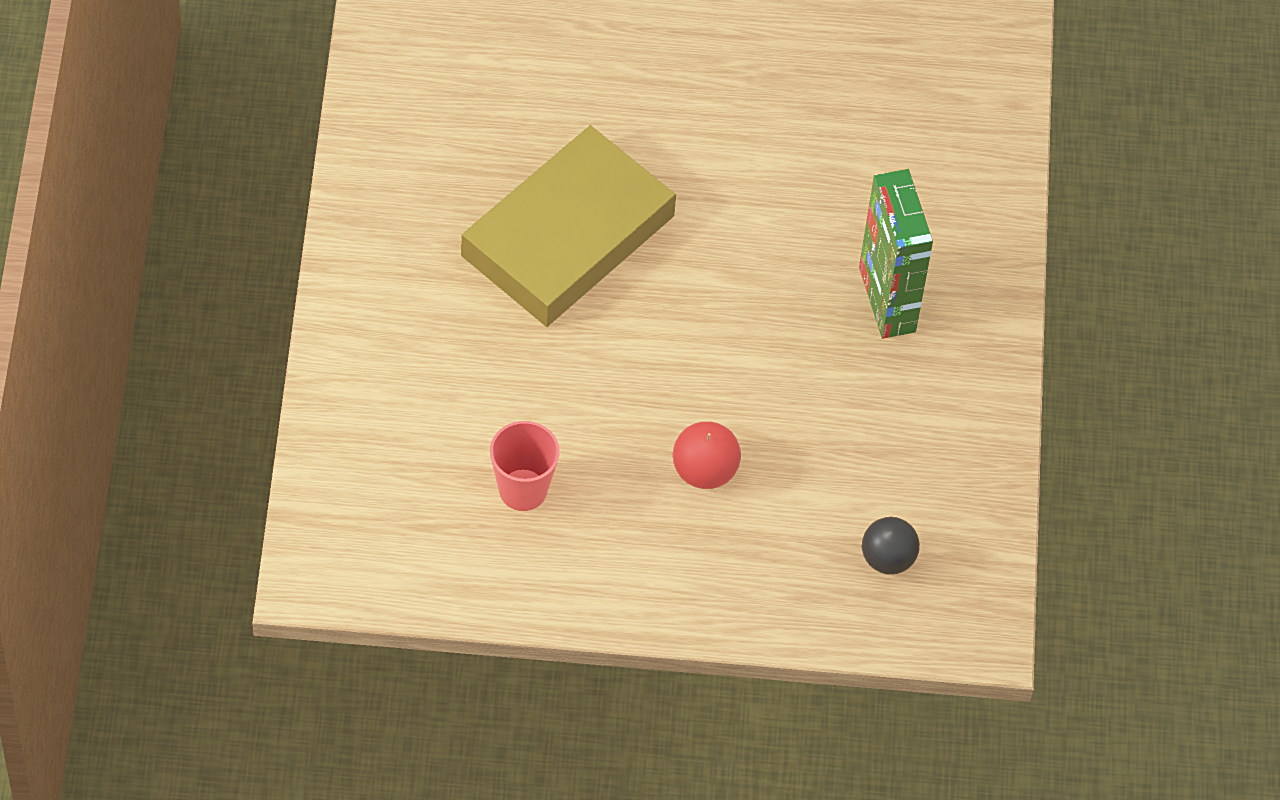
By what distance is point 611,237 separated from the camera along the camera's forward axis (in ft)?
14.25

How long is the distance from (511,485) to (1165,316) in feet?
4.05

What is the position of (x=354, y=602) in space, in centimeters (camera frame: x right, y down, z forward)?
(-27.7, 19.7, 416.8)

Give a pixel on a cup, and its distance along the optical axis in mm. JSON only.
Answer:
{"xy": [524, 463], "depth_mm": 4238}

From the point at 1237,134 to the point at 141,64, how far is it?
135.3 centimetres

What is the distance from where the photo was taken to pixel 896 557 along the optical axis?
416.7 centimetres

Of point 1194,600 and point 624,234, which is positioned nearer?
point 624,234

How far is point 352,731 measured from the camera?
480.8 centimetres

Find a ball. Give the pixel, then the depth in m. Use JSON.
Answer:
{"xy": [890, 545], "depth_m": 4.164}

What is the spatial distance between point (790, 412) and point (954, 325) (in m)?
0.20

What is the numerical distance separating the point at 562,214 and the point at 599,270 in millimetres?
69

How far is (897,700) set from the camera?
4.86m

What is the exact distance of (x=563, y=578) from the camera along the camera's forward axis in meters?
4.19

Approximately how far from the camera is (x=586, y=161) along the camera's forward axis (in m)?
4.39

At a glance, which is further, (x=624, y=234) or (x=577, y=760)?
(x=577, y=760)

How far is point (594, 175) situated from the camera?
14.371 ft

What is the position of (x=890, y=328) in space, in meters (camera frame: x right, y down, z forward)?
(0.253, -0.072, 4.330)

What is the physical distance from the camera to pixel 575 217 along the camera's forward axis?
4.35 m
